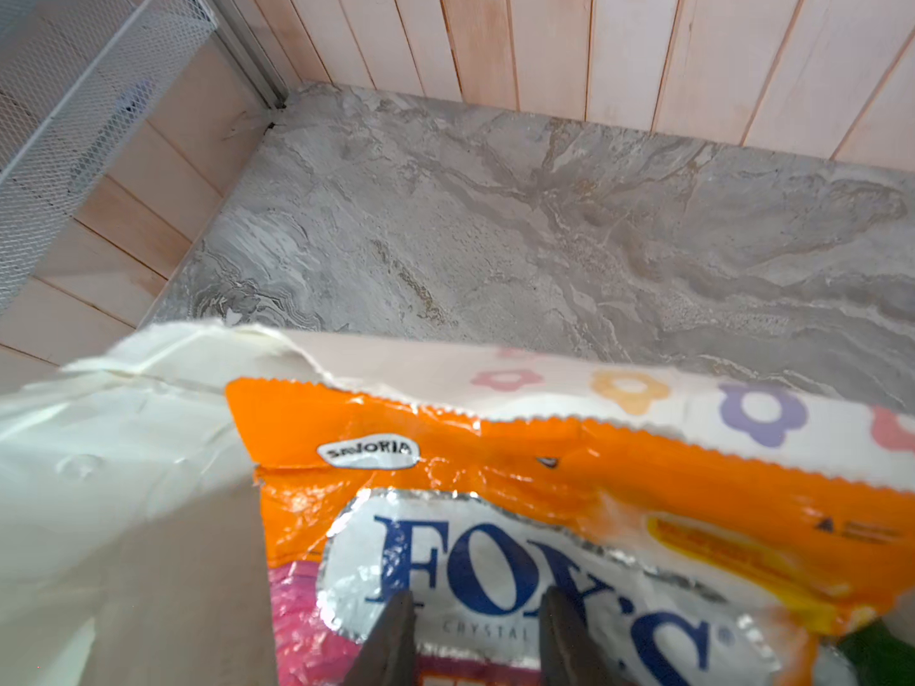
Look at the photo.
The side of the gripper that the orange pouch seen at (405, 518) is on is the left.
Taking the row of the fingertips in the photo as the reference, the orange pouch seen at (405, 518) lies above it.
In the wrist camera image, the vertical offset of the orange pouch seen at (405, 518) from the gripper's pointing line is 1.8 cm up.
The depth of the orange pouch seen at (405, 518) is 9.5 cm.
